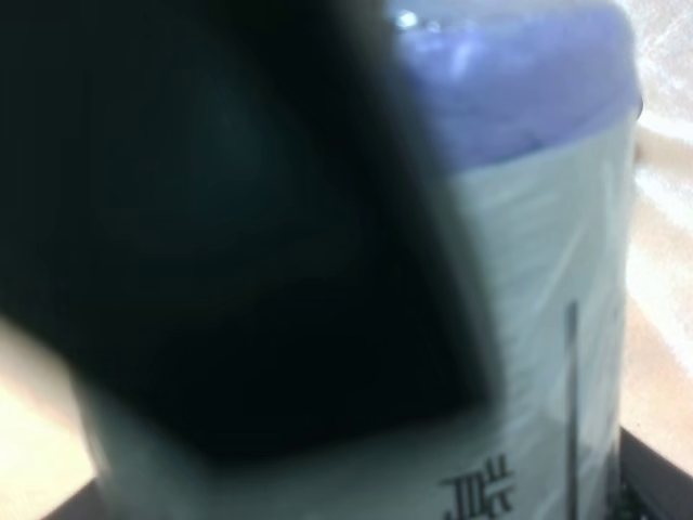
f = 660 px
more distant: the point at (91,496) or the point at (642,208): point at (642,208)
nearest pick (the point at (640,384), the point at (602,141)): point at (640,384)
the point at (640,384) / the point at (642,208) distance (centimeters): 11.2
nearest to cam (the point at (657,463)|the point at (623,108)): point at (657,463)
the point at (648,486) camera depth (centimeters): 9.0
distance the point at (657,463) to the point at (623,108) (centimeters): 39.6
